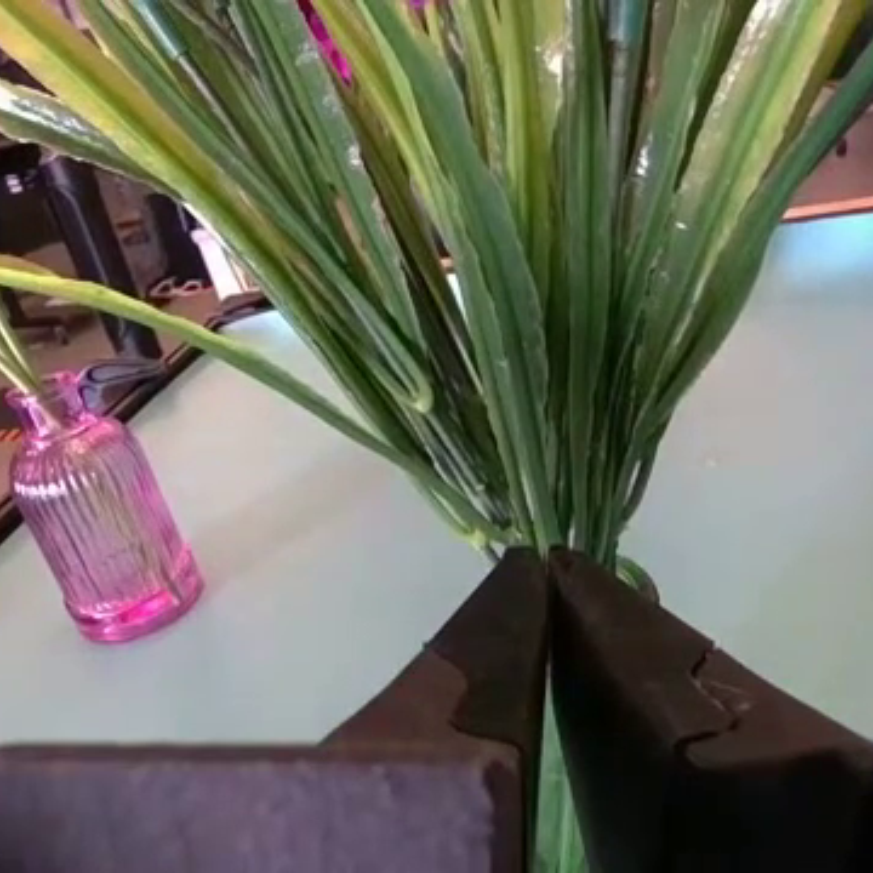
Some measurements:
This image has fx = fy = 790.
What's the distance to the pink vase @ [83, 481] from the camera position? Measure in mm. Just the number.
352
